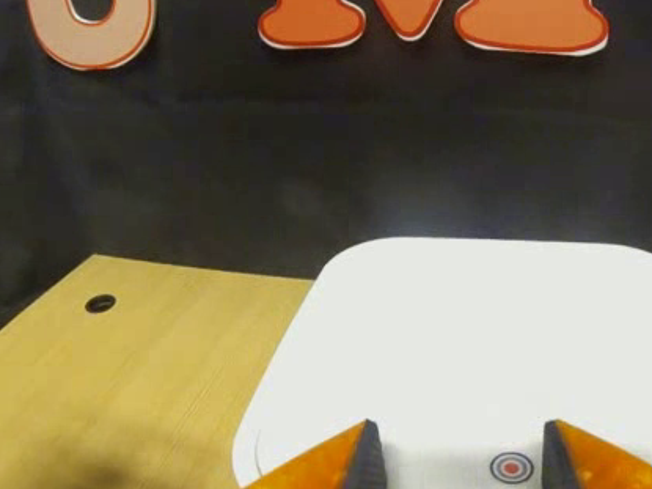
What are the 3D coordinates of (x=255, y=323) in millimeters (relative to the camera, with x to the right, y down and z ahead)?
(-94, 114, 642)

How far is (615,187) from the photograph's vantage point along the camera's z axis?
1.528ft

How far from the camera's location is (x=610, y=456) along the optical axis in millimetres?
108

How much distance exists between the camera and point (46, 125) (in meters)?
0.684

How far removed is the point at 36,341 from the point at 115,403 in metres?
0.210

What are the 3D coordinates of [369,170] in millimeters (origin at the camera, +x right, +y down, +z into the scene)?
(47, -92, 550)

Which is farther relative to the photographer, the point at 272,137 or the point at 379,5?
the point at 272,137

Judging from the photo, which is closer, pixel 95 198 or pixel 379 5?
pixel 379 5

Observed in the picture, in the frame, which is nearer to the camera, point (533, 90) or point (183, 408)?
point (533, 90)

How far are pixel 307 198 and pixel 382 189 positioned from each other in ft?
0.320

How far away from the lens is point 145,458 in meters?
0.460

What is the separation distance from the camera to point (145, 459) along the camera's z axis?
1.501ft

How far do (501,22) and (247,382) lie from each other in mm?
495

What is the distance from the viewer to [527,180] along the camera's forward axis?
49.5cm

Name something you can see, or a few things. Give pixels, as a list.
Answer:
- lid [497, 345]

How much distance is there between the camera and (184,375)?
572 millimetres

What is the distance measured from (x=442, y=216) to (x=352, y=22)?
26.2 centimetres

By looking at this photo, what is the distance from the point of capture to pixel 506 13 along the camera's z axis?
382 mm
